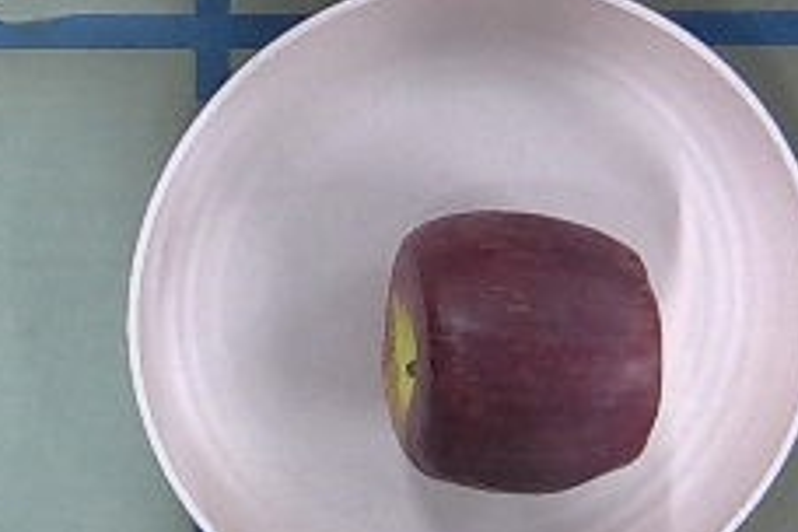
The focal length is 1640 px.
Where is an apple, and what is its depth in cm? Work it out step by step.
Location: (523, 313)
Edges: (383, 351), (659, 351)
Size in pixels = 659 - 383 = 276 px
True size ≈ 7.4 cm
Depth = focal length × true size / size in pixels = 1640 × 7.4 / 276 = 44.0 cm
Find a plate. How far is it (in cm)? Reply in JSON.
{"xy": [453, 92], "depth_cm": 47.0}
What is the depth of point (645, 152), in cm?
47.3
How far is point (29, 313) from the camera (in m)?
0.487
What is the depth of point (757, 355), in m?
0.476
